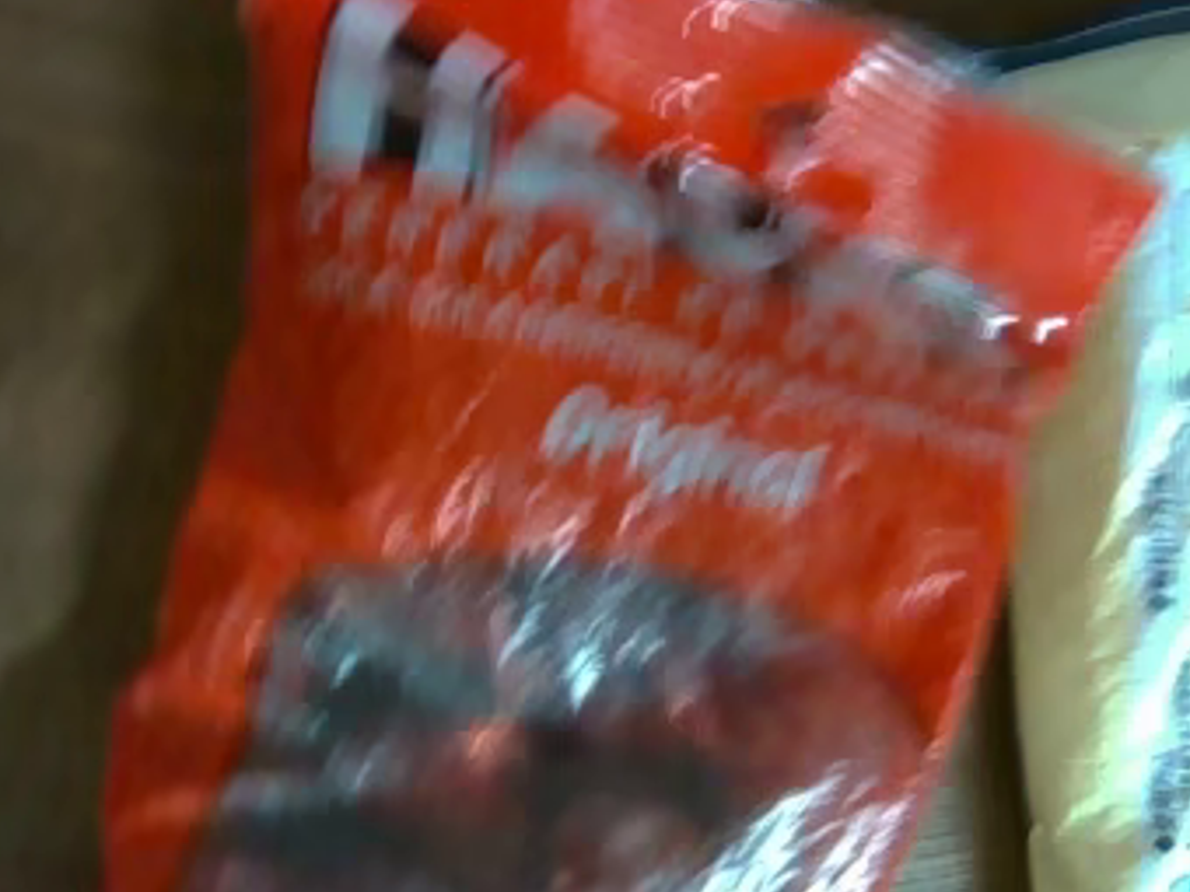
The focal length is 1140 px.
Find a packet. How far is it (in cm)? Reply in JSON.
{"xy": [680, 274], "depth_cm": 12.0}
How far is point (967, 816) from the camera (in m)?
0.206
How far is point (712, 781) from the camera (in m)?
0.131
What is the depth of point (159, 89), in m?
0.126
